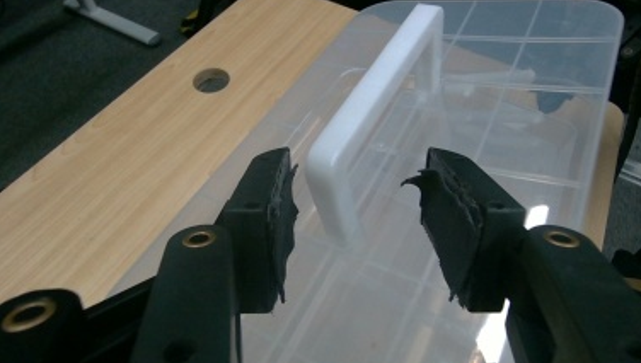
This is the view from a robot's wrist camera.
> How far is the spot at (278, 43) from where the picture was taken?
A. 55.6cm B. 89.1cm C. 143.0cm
A
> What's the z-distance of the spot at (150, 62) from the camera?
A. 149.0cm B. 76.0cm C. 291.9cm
A
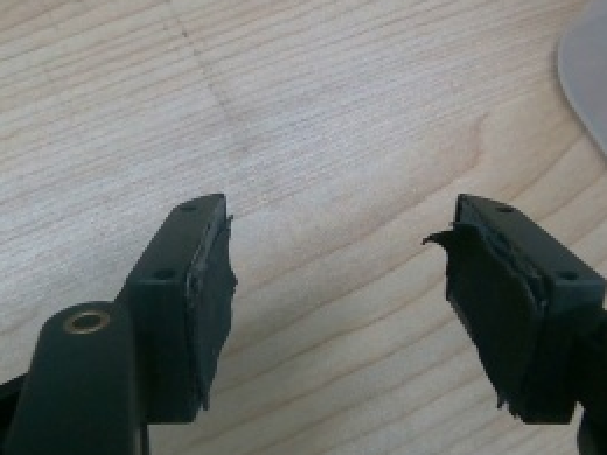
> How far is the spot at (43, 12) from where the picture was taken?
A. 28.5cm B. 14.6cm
B
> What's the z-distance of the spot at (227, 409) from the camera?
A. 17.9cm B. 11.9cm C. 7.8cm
B
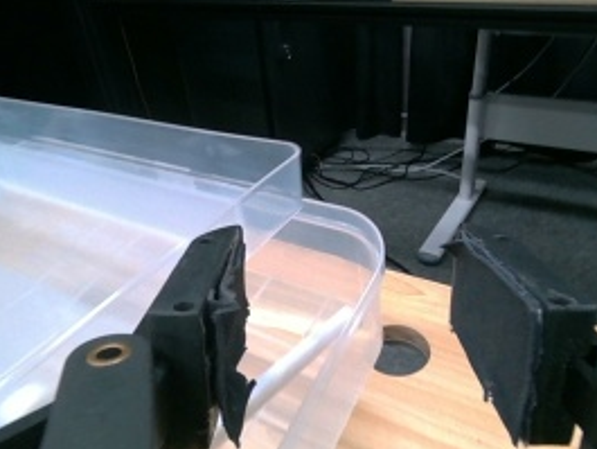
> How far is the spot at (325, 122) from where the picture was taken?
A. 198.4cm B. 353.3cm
A
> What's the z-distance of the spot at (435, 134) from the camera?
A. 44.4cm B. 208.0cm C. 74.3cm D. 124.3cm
B
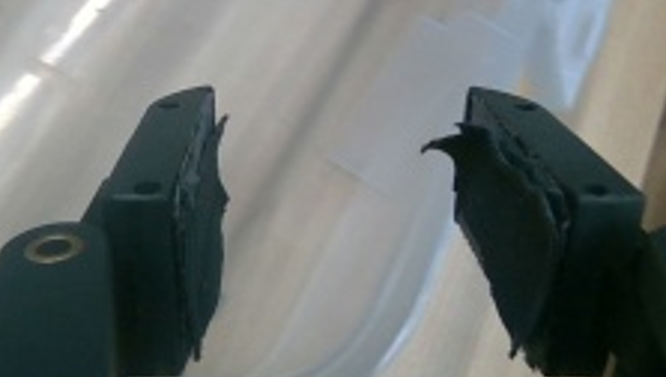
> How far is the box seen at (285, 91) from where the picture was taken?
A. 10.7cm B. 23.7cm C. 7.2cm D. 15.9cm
B
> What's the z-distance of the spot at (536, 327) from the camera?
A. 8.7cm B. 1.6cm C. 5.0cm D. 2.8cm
A
